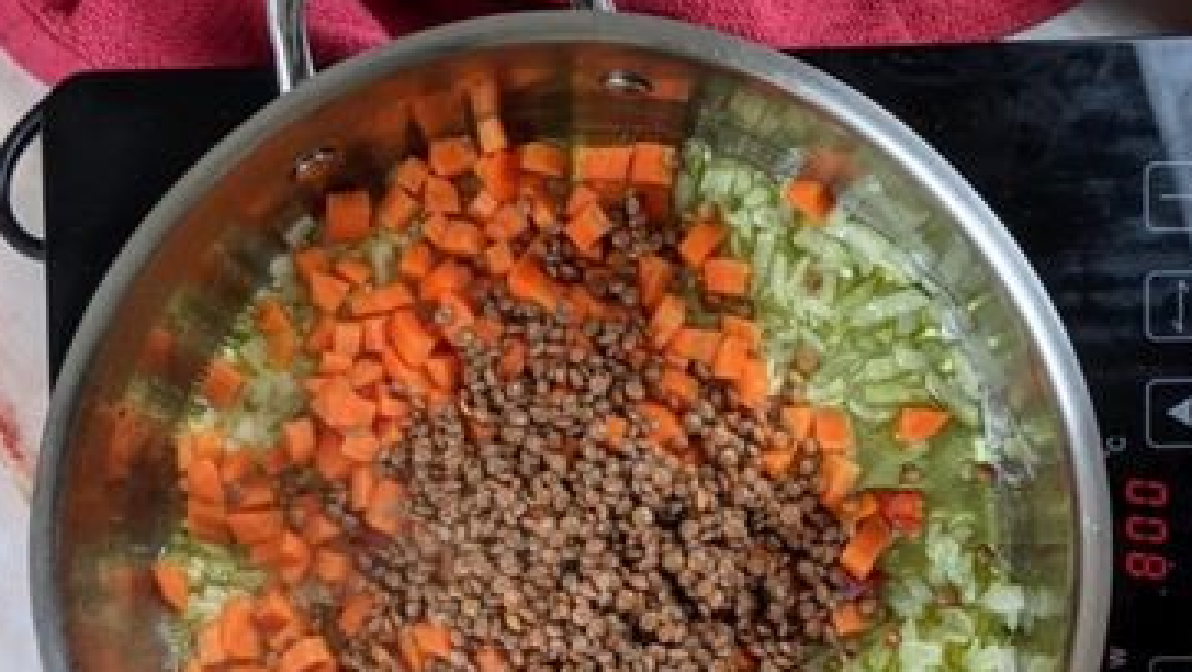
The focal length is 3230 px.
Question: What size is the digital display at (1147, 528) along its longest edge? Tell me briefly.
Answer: From one end to the other, the digital display at (1147, 528) is roughly 28 millimetres.

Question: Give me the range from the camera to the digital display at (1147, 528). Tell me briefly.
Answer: The range from the camera to the digital display at (1147, 528) is 908 millimetres.

